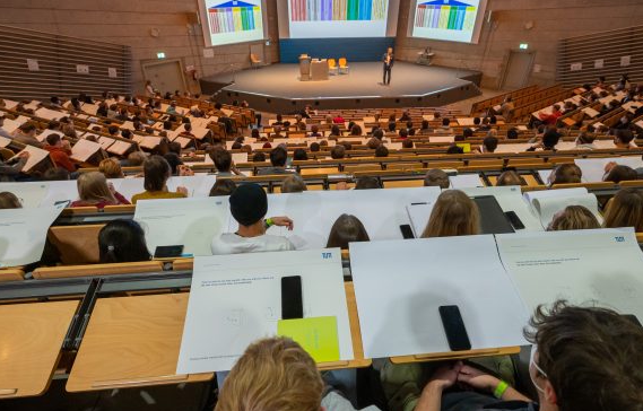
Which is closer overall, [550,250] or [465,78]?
[550,250]

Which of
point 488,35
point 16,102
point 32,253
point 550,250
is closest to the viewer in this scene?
point 550,250

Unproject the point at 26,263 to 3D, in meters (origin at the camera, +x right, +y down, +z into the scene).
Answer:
(-1.60, 0.31, 2.13)

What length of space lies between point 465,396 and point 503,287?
49 cm

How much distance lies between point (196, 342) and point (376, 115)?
403 inches

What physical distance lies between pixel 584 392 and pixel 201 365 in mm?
1199

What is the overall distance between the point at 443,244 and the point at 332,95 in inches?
463

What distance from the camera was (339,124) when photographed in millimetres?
10106

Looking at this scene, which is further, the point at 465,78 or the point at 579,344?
the point at 465,78

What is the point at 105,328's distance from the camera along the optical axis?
5.29 feet

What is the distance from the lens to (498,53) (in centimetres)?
1427

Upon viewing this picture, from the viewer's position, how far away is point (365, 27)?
16712 mm

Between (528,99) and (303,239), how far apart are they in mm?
11879

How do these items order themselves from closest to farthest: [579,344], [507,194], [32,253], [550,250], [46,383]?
1. [579,344]
2. [46,383]
3. [550,250]
4. [32,253]
5. [507,194]

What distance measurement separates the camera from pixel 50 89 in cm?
1089

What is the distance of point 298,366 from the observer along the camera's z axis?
96cm

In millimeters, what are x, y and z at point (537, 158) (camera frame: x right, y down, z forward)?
(2900, -633, 5070)

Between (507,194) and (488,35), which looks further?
(488,35)

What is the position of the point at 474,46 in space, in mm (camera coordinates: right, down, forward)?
(6056, -6304, 14919)

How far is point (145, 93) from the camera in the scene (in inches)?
507

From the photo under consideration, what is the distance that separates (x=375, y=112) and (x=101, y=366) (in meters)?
11.5

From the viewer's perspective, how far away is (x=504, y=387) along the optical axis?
142 cm

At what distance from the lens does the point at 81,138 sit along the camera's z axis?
676 cm
